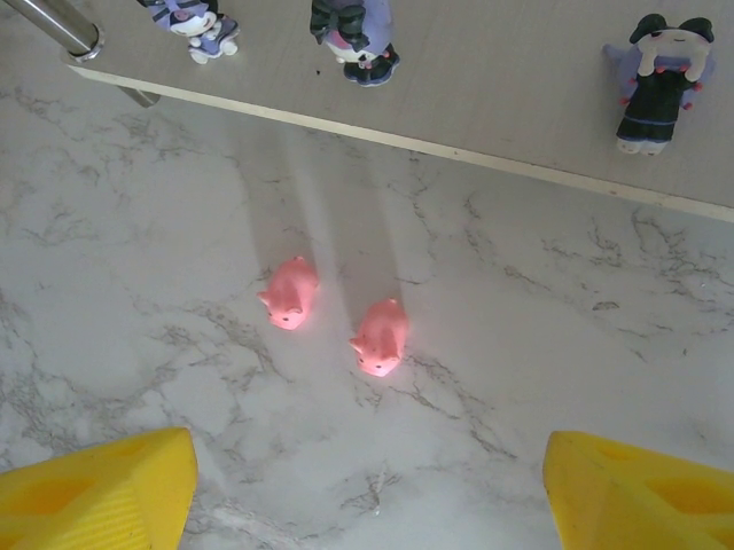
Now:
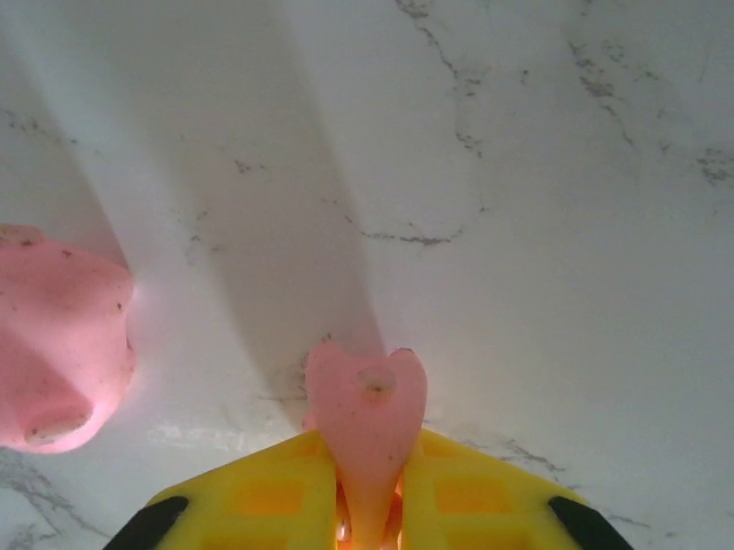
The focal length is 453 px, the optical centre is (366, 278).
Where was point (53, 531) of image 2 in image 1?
[262, 370]
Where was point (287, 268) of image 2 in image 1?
[368, 285]
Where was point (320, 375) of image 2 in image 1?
[372, 309]
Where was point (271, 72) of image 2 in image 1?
[375, 227]
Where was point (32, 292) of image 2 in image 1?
[299, 272]
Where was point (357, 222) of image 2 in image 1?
[393, 274]
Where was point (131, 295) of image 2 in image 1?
[316, 286]
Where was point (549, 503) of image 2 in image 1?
on the gripper
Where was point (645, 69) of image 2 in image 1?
[488, 239]
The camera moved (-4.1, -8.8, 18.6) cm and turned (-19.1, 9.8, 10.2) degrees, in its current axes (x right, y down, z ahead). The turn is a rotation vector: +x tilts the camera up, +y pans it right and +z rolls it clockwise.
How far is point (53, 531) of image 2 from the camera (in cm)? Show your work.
Same point in image 1: (262, 370)
Lens distortion: small
Corrected for the turn = (262, 370) rotated by (19.1, -9.8, -10.2) degrees = (184, 243)
Parallax in y = 243 - 531 = -288 px
Pixels from centre = 243 - 278 = -35 px
Depth = (focal length × move down - pixels from centre × move ahead) / parallax = (453 × (-8.8) - (-35) × 18.6) / (-288) = (-3986.4 - (-651)) / (-288) = -3335.4 / (-288) = 11.6 cm
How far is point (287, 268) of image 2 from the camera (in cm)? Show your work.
Same point in image 1: (368, 285)
Lens distortion: small
Corrected for the turn = (368, 285) rotated by (19.1, -9.8, -10.2) degrees = (275, 135)
Parallax in y = 135 - 268 = -133 px
Pixels from centre = 135 - 278 = -143 px
Depth = (focal length × move down - pixels from centre × move ahead) / parallax = (453 × (-8.8) - (-143) × 18.6) / (-133) = (-3986.4 - (-2659.8)) / (-133) = -1326.6 / (-133) = 10.0 cm
